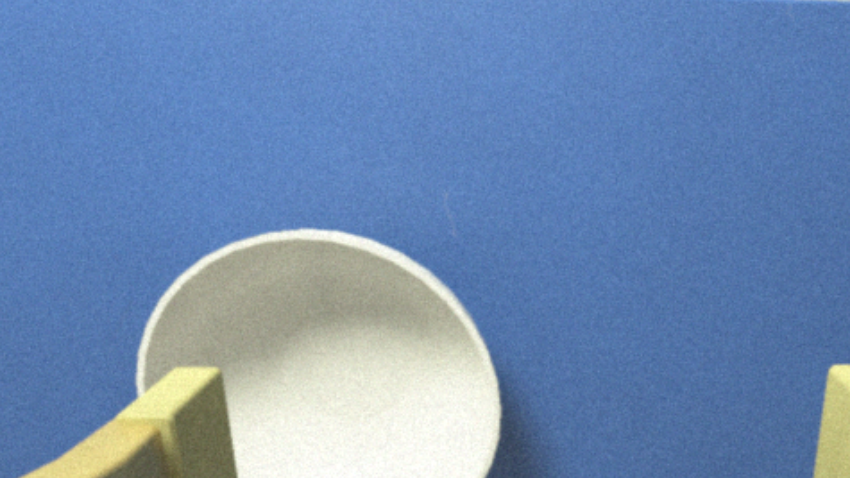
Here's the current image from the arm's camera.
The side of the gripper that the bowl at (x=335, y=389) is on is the left.
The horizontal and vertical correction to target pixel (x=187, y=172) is 17.1 cm left and 1.2 cm up.
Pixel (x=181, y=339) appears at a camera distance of 30.4 cm.
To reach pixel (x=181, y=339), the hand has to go left.
